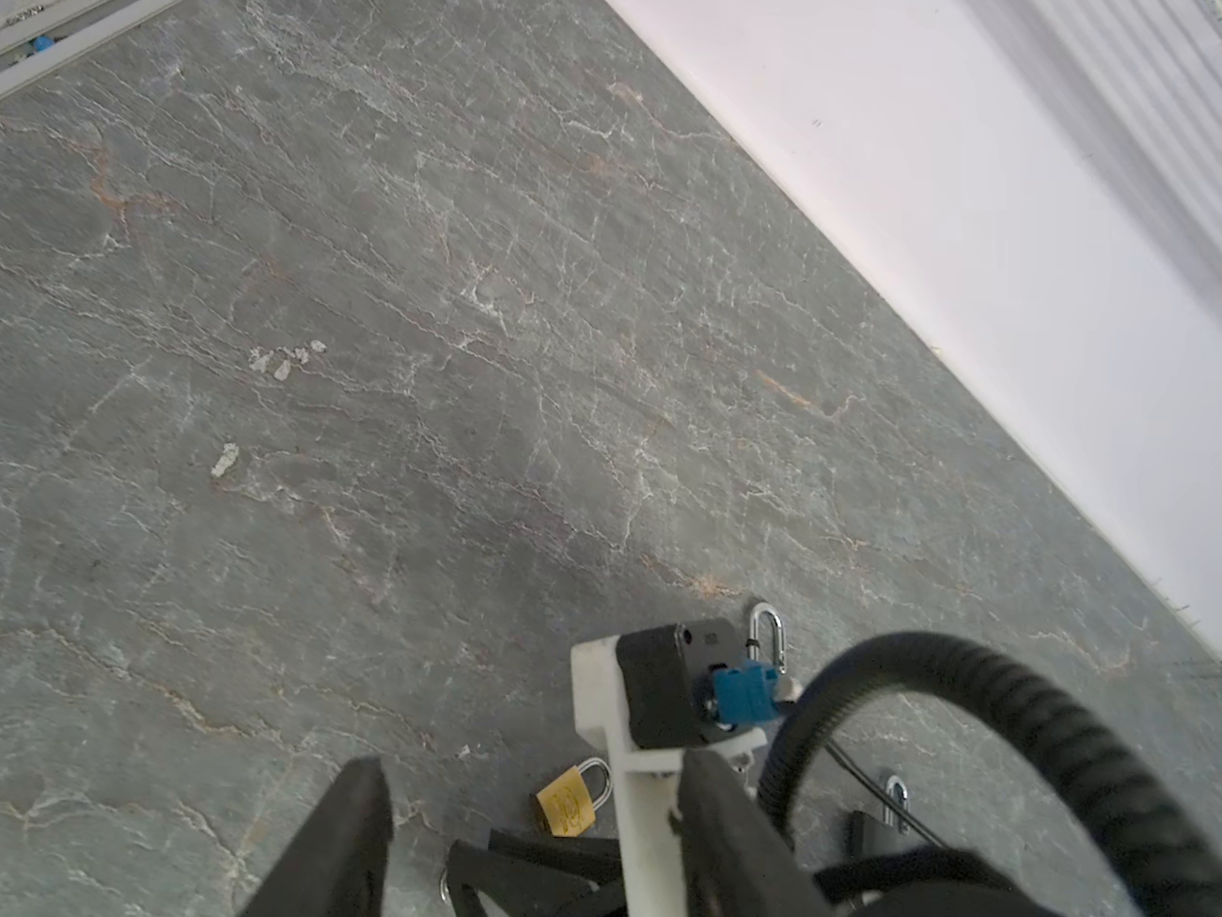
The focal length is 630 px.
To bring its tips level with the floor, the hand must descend 19.8 centimetres.
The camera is 29.2 centimetres above the floor.
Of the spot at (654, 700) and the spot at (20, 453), the spot at (654, 700) is higher.
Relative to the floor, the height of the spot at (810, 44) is 7.4 centimetres.
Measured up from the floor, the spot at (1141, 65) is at 20.9 centimetres.
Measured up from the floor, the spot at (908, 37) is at 12.3 centimetres.
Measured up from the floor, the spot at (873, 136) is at 6.5 centimetres.
